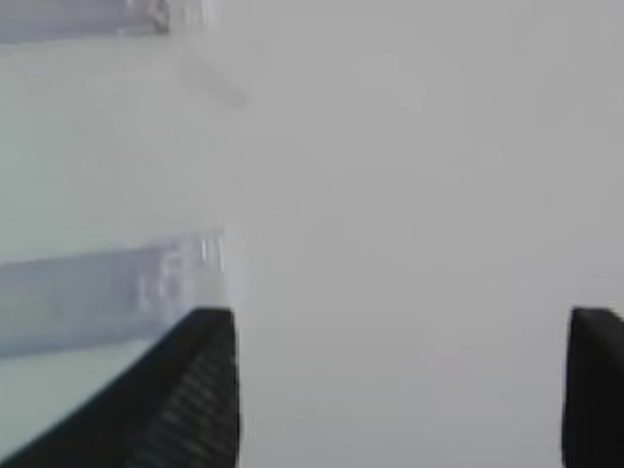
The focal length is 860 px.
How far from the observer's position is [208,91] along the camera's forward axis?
345mm

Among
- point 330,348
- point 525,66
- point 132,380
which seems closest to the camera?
point 132,380

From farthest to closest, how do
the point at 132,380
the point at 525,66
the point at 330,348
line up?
the point at 525,66 > the point at 330,348 > the point at 132,380

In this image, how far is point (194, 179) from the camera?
1.097ft

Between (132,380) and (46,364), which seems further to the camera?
(46,364)

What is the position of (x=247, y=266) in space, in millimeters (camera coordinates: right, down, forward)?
(-24, 12, 324)

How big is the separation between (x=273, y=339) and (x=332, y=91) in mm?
101

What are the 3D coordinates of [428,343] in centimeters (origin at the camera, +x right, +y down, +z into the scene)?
(4.2, 3.9, 31.3)

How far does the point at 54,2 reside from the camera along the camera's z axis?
1.170 ft

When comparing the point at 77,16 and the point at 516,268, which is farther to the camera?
the point at 77,16

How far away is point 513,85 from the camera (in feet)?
1.121

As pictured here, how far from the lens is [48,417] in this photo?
12.25 inches

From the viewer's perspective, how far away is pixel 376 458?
11.90 inches

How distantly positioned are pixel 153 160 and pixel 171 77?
0.036 meters

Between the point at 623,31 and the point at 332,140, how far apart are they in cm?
13.1

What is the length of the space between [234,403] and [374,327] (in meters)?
0.198

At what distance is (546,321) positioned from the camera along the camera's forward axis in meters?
0.313

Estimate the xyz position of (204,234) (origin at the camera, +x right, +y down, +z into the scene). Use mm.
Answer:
(-39, 0, 328)

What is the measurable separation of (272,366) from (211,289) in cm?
3.6

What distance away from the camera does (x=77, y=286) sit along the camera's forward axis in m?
0.324

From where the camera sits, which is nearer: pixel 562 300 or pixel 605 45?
pixel 562 300

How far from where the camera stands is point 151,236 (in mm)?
328

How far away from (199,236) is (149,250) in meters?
0.018
